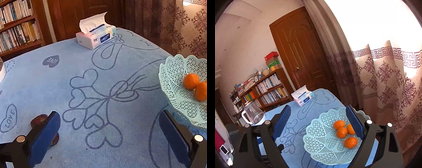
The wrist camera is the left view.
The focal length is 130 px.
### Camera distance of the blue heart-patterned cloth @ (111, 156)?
About 180 millimetres.

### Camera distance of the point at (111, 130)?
About 215 millimetres.

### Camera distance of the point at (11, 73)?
About 383 millimetres.

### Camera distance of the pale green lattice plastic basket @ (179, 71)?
About 271 millimetres.

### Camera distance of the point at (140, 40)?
About 445 millimetres.

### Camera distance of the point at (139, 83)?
About 291 millimetres.

